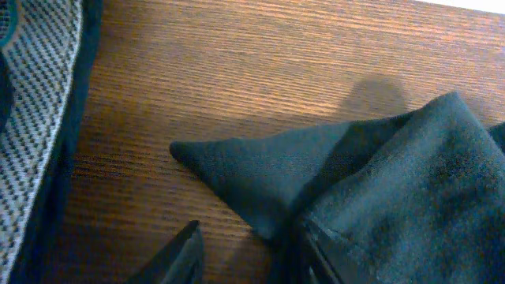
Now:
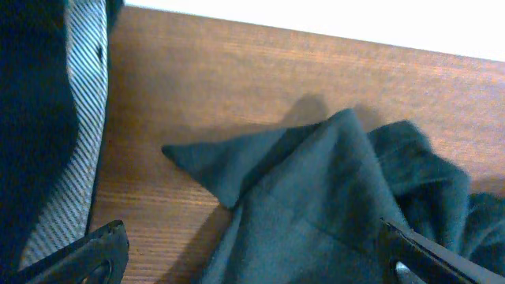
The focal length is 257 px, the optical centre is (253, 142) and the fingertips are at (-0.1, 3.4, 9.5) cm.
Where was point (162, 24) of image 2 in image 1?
out of view
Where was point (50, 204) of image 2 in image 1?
out of view
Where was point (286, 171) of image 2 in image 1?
[359, 189]
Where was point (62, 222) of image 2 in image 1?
out of view
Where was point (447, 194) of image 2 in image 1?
out of view
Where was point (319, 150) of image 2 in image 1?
[413, 155]
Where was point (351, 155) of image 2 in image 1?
[475, 164]
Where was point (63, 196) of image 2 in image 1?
out of view
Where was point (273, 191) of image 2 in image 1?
[339, 217]
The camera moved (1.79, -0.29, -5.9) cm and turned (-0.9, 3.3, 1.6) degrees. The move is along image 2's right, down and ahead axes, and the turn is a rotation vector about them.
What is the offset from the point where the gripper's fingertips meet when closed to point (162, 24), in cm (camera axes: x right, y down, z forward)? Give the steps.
Same point in image 1: out of view, so can't triangulate
Depth by eye: about 20.3 cm
Right of the camera = (x - centre x) * depth / focal length = (162 - 253) * 20.3 / 257 = -7.2 cm
Down from the camera = (y - centre y) * depth / focal length = (24 - 142) * 20.3 / 257 = -9.3 cm
Offset = (right, down, depth) - fingertips = (-7.2, -9.3, 20.3) - (-0.1, 3.4, 9.5) = (-7.1, -12.7, 10.8) cm
Would closing now pinch that exact spot? no
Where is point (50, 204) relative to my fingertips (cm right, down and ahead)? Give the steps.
Same point in image 1: out of view, so can't triangulate
Depth by eye: about 10.7 cm
Right of the camera = (x - centre x) * depth / focal length = (50 - 253) * 10.7 / 257 = -8.5 cm
Down from the camera = (y - centre y) * depth / focal length = (204 - 142) * 10.7 / 257 = 2.6 cm
Offset = (right, down, depth) - fingertips = (-8.5, 2.6, 10.7) - (-0.1, 3.4, 9.5) = (-8.4, -0.8, 1.2) cm
Would closing now pinch that exact spot? no
